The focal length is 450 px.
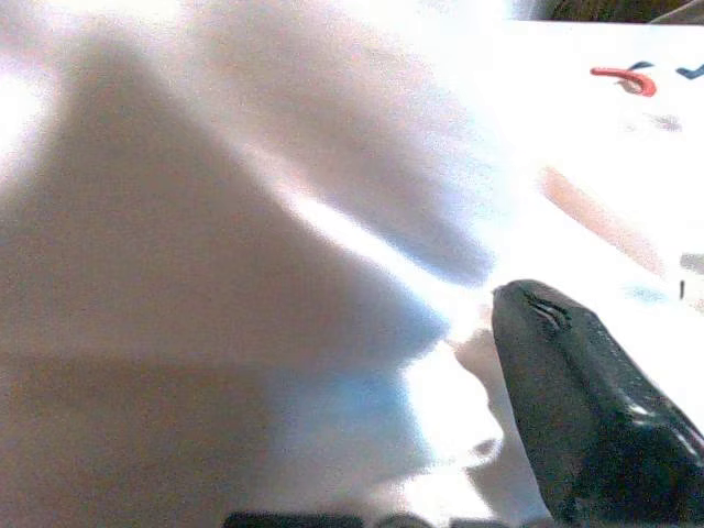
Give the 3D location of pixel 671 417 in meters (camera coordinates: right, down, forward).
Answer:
(0.041, 0.020, 0.057)

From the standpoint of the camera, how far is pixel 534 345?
0.08m

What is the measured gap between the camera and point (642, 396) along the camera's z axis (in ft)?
0.20

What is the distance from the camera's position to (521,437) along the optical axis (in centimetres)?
7.5

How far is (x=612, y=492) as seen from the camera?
0.200ft

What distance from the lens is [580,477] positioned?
64mm

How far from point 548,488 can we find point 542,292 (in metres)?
0.03

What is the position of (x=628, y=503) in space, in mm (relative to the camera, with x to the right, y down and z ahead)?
(37, 33, 60)

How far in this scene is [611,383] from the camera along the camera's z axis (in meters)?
0.06

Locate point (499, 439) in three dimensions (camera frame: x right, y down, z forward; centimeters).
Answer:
(3.0, 3.7, 9.4)

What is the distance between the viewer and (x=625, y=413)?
59 millimetres

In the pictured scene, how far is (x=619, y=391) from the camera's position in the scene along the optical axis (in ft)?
0.20

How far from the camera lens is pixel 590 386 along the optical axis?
0.06m

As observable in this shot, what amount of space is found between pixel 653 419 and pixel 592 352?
0.01m
